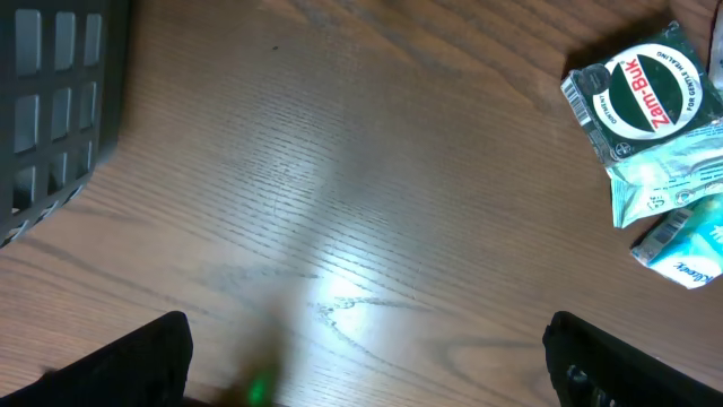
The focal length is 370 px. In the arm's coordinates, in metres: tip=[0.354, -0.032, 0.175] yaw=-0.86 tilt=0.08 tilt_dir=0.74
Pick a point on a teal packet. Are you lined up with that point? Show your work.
Teal packet: pixel (679, 250)
Going straight down, the gripper lands at: (363, 158)
Gap right in the picture ≈ 0.225 m
Gap up in the picture ≈ -0.057 m
Picture right, in the arm's axes = (cos(yaw), sin(yaw)) = (cos(-0.86), sin(-0.86)) = (0.652, -0.758)
Picture up, in the arm's axes = (-sin(yaw), cos(yaw)) = (0.758, 0.652)
Move = gap right × picture right + gap up × picture up = 0.225 × (0.652, -0.758) + (-0.057) × (0.758, 0.652) = (0.103, -0.208) m
New position = tip + move = (0.354, -0.032) + (0.103, -0.208) = (0.457, -0.240) m
Distance to move = √(0.103² + (-0.208)²) = 0.232 m
Lined up (within 0.02 m)? 0.232 ≥ 0.02, so no
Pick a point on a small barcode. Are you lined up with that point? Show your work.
Small barcode: pixel (571, 92)
Going straight down, the gripper lands at: (363, 158)
Gap right in the picture ≈ 0.131 m
Gap up in the picture ≈ 0.050 m
Picture right, in the arm's axes = (cos(yaw), sin(yaw)) = (cos(-0.86), sin(-0.86)) = (0.652, -0.758)
Picture up, in the arm's axes = (-sin(yaw), cos(yaw)) = (0.758, 0.652)
Move = gap right × picture right + gap up × picture up = 0.131 × (0.652, -0.758) + 0.050 × (0.758, 0.652) = (0.123, -0.067) m
New position = tip + move = (0.354, -0.032) + (0.123, -0.067) = (0.477, -0.099) m
Distance to move = √(0.123² + (-0.067)²) = 0.140 m
Lined up (within 0.02 m)? 0.140 ≥ 0.02, so no
